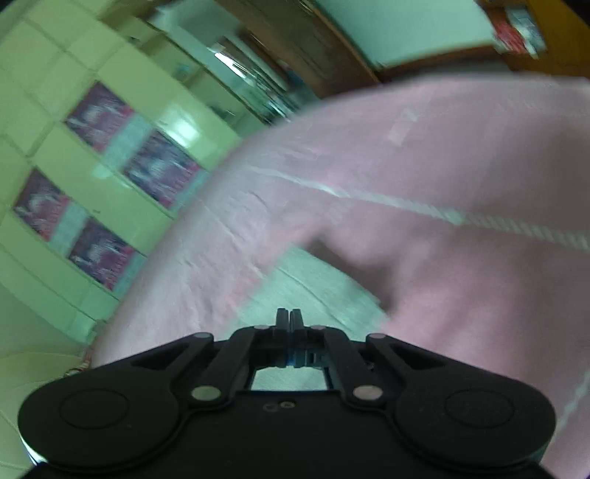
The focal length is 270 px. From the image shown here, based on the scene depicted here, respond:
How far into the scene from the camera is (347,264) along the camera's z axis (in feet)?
0.796

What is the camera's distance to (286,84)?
438.9 centimetres

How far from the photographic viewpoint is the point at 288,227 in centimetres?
36.4

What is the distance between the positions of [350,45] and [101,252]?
240.2 centimetres

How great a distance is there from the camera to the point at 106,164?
1450mm

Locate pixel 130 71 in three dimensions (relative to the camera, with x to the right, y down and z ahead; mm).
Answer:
(-1070, -1218, 1314)

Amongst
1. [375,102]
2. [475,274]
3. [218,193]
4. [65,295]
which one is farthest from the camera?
[65,295]

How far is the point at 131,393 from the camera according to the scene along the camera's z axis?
0.051m

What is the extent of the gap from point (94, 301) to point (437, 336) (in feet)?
7.050

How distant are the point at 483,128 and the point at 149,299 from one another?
84.8 cm

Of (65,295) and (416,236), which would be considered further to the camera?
(65,295)

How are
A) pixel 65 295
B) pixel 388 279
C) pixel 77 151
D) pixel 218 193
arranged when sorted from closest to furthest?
pixel 388 279 < pixel 218 193 < pixel 77 151 < pixel 65 295

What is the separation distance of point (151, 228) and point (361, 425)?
75.45 inches

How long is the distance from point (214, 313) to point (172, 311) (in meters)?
0.192

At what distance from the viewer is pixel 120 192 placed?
5.077ft

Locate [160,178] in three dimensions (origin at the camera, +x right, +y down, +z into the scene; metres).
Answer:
(-0.862, -0.491, 1.642)

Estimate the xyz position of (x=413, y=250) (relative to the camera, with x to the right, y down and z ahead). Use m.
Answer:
(0.094, -0.002, 0.195)

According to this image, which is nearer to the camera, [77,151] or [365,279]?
[365,279]

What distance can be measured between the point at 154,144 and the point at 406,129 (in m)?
1.733

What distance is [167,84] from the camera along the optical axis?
4.808 ft

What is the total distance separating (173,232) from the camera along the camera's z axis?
1.065 meters

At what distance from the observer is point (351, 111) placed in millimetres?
444

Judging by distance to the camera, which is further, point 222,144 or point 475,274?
point 222,144
